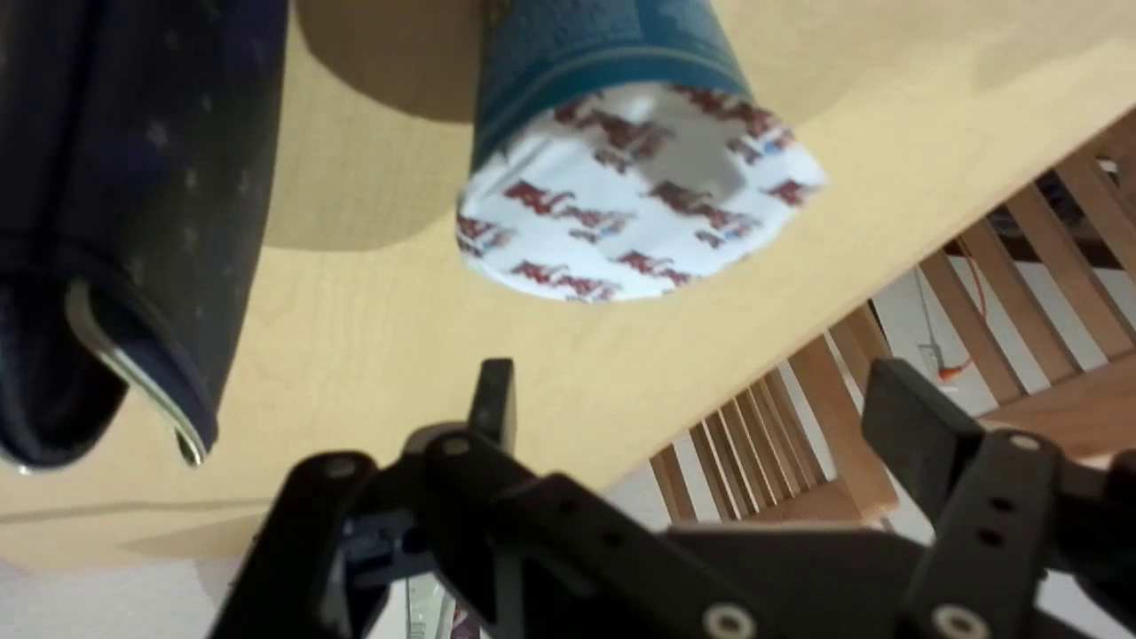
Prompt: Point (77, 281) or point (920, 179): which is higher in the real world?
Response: Point (77, 281)

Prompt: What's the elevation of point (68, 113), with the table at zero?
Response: 9.9cm

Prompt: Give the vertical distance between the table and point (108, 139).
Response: 10.1cm

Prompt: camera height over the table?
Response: 19.0cm

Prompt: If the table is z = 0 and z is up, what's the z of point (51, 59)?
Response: 9.0cm

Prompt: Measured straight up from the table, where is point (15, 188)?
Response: 11.4cm

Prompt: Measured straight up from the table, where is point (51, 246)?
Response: 12.2cm

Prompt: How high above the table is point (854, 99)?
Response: 0.0cm

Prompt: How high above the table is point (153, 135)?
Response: 9.5cm

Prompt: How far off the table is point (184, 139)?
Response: 8.9cm

